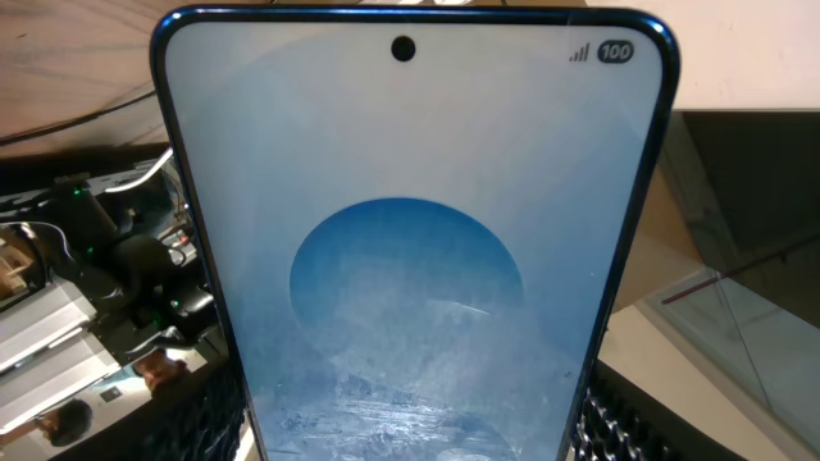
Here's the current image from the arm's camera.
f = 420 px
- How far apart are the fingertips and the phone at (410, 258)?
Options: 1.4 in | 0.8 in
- 1.4 in
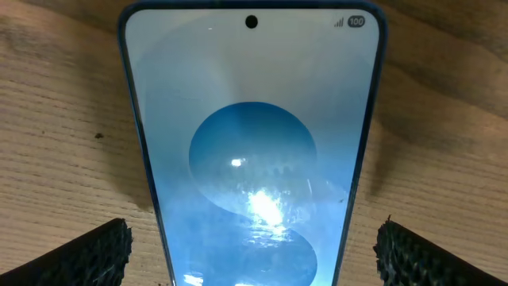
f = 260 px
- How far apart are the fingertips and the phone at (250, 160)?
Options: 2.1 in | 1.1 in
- 1.1 in
